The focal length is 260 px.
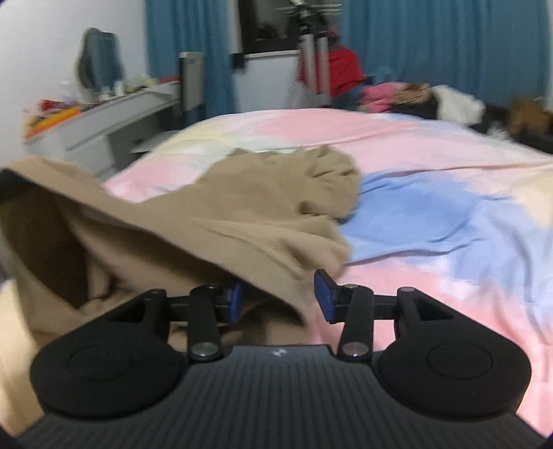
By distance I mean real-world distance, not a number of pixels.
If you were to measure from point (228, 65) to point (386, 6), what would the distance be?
3.669 feet

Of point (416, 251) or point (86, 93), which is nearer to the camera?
point (416, 251)

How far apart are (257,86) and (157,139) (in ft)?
2.567

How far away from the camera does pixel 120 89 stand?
50.12 inches

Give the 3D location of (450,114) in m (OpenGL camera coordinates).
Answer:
(0.802, 0.477, -0.957)

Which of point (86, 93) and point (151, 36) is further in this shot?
point (151, 36)

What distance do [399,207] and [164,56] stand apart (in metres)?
2.015

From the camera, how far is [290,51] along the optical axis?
4.869ft

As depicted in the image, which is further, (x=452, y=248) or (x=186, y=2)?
(x=186, y=2)

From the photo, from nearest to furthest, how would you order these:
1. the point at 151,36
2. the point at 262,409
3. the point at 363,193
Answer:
the point at 262,409 → the point at 363,193 → the point at 151,36

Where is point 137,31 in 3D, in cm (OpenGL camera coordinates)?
(-109.9, 140.2, -135.9)

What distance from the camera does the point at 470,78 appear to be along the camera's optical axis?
3.792ft

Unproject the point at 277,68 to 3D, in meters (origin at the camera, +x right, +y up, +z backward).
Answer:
(-0.026, 1.000, -1.555)

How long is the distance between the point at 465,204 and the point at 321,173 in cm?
22.9

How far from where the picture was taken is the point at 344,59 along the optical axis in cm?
112.0

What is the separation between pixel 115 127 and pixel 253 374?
4.722 ft

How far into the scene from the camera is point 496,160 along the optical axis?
1.379 ft

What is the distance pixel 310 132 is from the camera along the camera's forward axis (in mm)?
542

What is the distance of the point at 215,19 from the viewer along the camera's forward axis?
1.332 meters

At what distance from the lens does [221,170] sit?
299 millimetres

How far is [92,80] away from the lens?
1.111m

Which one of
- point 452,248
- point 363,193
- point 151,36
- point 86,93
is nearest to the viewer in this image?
point 452,248

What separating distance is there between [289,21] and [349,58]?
0.741 metres
